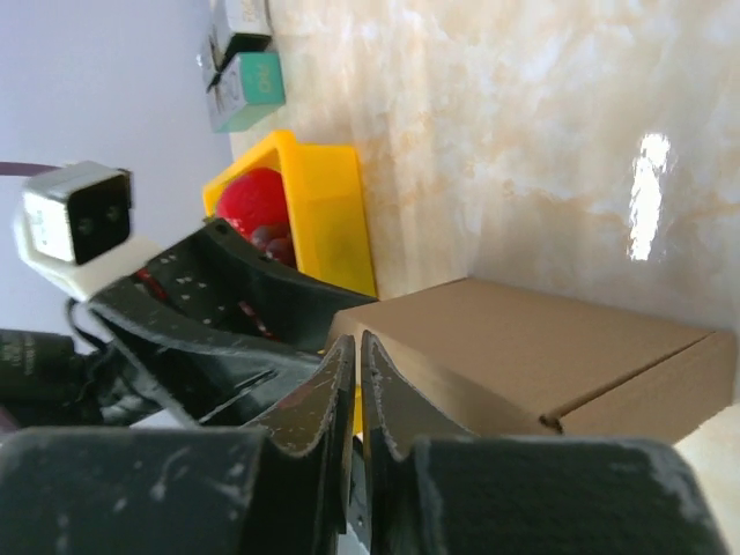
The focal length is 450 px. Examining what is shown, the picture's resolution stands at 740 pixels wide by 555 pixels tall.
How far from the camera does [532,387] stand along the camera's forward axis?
12.3 centimetres

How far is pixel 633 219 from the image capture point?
0.542 ft

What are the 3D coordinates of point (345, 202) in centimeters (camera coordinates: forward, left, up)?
(33.4, 1.8, 5.8)

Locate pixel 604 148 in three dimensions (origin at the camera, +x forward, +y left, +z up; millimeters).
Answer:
(169, -88, 50)

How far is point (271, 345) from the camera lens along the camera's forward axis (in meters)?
0.204

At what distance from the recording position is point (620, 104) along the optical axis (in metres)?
0.161

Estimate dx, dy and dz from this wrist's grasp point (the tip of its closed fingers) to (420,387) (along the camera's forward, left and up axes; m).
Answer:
(0.007, -0.021, -0.016)

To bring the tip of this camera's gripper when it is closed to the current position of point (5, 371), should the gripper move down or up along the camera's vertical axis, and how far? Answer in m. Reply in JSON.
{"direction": "down", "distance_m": 0.026}

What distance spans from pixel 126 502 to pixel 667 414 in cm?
14.2

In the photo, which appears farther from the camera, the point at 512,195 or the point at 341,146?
the point at 341,146

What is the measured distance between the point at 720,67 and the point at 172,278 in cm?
24.5

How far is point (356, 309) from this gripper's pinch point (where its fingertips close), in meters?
0.064

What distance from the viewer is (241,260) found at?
0.256 metres

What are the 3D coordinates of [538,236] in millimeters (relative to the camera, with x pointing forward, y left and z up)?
(206, -77, 20)

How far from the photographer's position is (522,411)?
0.114 metres

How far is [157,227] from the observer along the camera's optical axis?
2.325 feet

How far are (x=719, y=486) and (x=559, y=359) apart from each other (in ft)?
0.268

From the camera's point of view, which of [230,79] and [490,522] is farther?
[230,79]

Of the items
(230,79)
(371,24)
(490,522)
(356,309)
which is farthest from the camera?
(230,79)

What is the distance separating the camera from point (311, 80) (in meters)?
0.385

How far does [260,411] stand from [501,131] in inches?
6.92

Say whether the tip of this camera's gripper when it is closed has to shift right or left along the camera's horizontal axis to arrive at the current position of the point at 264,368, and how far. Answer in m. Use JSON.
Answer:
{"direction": "left", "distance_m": 0.044}

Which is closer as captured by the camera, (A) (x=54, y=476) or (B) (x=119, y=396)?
(A) (x=54, y=476)

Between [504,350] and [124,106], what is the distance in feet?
2.290

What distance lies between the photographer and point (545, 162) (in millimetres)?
194

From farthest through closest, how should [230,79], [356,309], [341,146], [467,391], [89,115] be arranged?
1. [89,115]
2. [230,79]
3. [341,146]
4. [356,309]
5. [467,391]

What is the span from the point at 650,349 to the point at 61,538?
0.505ft
